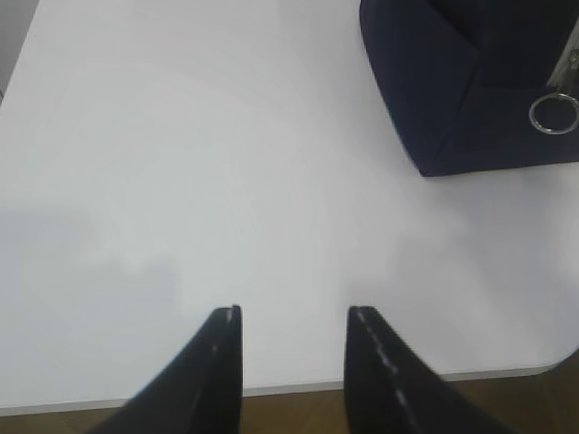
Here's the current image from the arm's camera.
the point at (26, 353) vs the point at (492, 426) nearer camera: the point at (492, 426)
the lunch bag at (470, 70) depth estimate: 325 mm
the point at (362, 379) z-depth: 100 mm
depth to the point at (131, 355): 324 mm
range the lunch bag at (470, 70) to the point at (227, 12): 305 mm
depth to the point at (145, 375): 317 mm
